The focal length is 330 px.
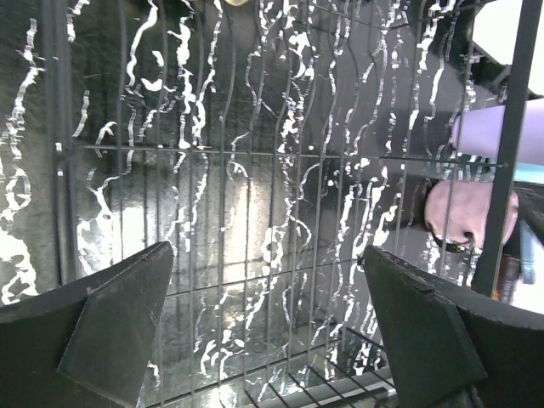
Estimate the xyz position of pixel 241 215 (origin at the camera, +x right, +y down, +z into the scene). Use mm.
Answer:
(-30, 8, 314)

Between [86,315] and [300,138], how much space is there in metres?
0.283

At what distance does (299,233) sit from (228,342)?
0.134 m

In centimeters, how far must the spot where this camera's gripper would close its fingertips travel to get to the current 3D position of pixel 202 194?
15.5

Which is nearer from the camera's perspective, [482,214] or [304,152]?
[304,152]

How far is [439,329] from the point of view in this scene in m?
0.085

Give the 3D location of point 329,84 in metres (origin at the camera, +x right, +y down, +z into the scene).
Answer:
(0.058, -0.127, 0.343)

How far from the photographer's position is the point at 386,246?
443 mm

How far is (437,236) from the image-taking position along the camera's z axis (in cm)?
49.0

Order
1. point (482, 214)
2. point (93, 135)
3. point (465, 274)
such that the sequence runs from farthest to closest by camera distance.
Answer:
point (465, 274) > point (482, 214) > point (93, 135)

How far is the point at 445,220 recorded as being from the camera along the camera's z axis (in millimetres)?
437

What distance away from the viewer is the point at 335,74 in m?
0.345

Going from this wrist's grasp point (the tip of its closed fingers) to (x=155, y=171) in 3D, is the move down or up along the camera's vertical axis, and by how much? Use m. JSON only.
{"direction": "up", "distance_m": 0.048}

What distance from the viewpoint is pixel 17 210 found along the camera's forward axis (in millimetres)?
219

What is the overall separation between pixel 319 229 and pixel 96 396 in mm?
304

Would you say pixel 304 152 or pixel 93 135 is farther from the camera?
pixel 304 152

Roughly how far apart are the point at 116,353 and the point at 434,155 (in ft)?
1.561

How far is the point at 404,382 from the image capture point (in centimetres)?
10.6

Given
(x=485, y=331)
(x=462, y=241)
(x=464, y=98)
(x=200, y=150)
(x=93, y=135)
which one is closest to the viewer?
(x=485, y=331)

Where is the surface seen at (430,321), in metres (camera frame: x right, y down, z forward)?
(0.043, 0.031, 0.090)

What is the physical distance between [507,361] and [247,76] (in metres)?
0.281

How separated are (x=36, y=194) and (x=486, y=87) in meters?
0.597

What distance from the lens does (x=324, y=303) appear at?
1.306 ft

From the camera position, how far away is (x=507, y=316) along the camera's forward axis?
69 mm

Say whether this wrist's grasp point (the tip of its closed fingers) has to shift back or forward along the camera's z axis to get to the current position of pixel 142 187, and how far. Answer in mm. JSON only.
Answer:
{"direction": "forward", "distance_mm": 111}

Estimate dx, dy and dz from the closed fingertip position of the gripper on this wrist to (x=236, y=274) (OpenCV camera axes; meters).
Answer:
(-0.034, 0.047, 0.174)

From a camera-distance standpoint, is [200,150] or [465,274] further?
[465,274]
